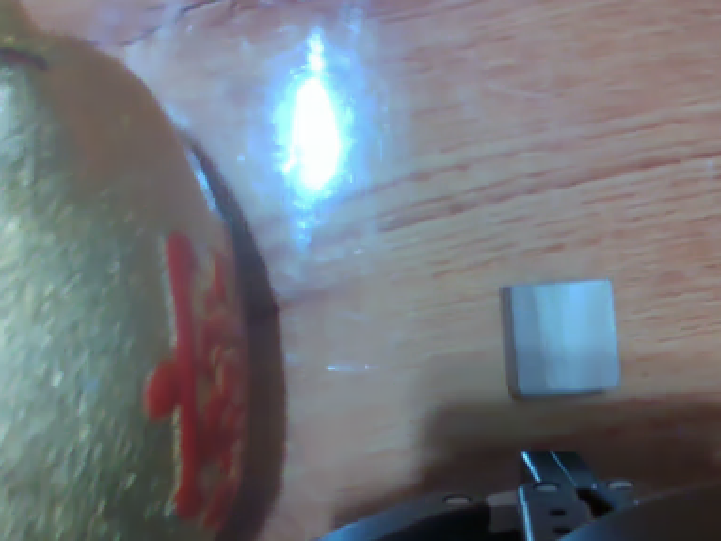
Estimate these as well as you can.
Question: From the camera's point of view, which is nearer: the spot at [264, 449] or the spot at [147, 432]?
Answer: spot at [147, 432]

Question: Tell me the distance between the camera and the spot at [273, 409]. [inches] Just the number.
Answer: 10.2

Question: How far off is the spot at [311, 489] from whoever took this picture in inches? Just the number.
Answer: 10.2

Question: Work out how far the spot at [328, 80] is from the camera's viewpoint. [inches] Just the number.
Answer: 10.2

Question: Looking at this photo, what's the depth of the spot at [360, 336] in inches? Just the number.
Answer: 10.2

